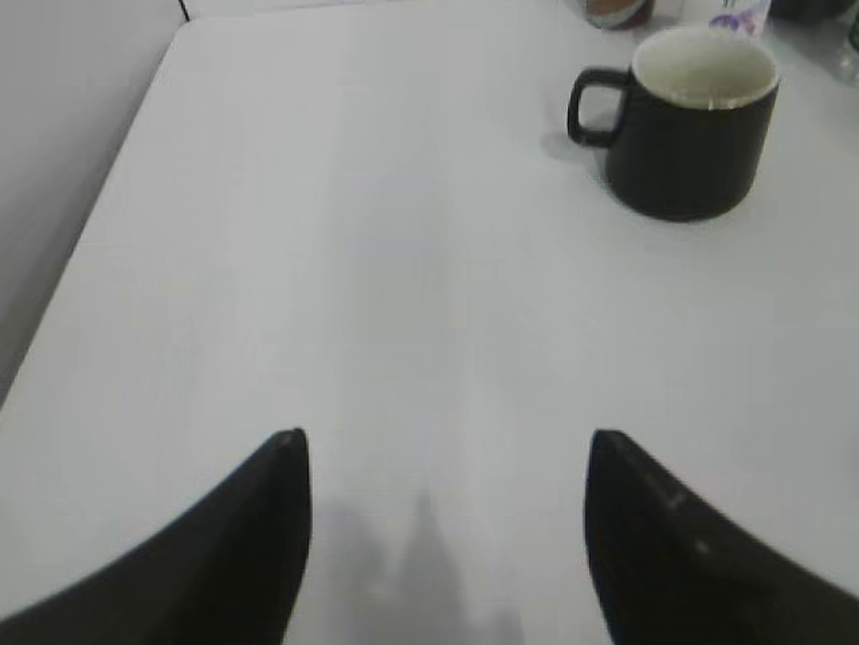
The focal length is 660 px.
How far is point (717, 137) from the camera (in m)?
0.36
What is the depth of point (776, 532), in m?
0.29
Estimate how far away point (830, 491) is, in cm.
29.6
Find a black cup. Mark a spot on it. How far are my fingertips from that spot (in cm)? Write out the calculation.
Where the fingertips would meet: at (444, 495), depth ≈ 12.0 cm
Black cup: at (699, 86), depth ≈ 40.7 cm
Ahead = object depth − fingertip depth = 40.7 − 12.0 = 28.7 cm
Right of the fingertips ≈ 16.3 cm
Down from the fingertips ≈ -16.6 cm
Distance = √(ahead² + right² + down²) = √(28.7² + 16.3² + (-16.6)²) = 36.9 cm
